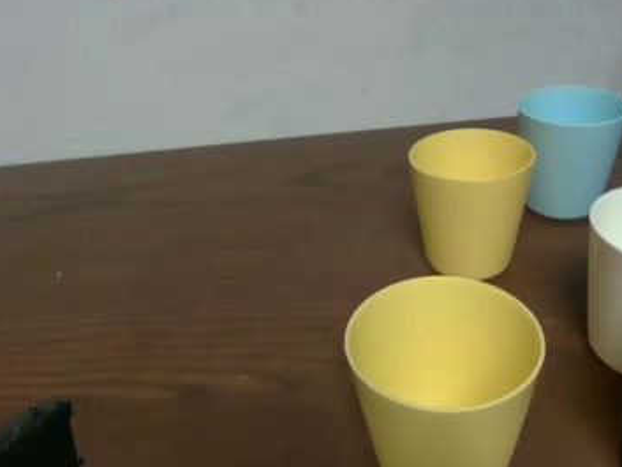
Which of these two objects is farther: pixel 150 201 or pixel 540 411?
pixel 150 201

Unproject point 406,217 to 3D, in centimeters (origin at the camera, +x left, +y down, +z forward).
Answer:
(-7.6, -1.3, 45.2)

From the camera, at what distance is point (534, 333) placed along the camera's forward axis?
0.723ft

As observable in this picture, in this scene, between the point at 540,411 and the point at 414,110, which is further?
the point at 414,110

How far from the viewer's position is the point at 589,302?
0.304 m

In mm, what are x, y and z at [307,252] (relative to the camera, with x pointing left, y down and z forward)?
(2, 14, 428)

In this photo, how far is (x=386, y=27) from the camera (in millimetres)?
544

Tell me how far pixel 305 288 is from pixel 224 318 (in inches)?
2.28

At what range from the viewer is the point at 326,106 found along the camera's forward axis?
0.588 meters

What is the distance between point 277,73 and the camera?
0.572m

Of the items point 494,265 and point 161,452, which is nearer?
point 161,452

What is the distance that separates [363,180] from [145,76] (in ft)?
0.815

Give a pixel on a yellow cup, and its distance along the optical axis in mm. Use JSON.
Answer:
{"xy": [444, 390], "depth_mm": 277}

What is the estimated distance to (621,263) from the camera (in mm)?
257

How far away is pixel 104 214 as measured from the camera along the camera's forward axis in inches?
20.21

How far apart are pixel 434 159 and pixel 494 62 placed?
0.795 feet

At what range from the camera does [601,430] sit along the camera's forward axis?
0.271m

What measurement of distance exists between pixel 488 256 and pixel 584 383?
0.099 meters
